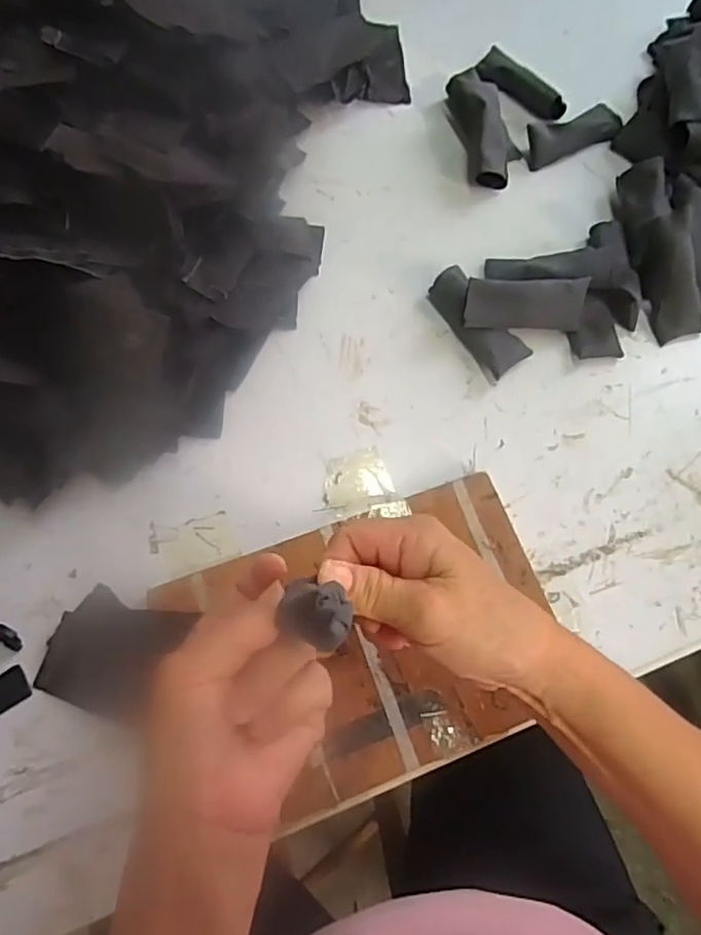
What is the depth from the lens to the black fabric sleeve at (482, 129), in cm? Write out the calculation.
Opposite edges: (464, 71), (499, 189)
Real size across the view ≈ 12.0 cm
Size in the image = √((499 - 464)² + (189 - 71)²) = 123 px
Focal length ≈ 610 px
Distance from the camera = focal length × real size / size in the image = 610 × 12.0 / 123 = 59.5 cm
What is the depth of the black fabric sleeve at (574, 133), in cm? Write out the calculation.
Opposite edges: (526, 157), (622, 125)
Real size across the view ≈ 10.0 cm
Size in the image = √((622 - 526)² + (157 - 125)²) = 101 px
Distance from the camera = focal length × real size / size in the image = 610 × 10.0 / 101 = 60.4 cm
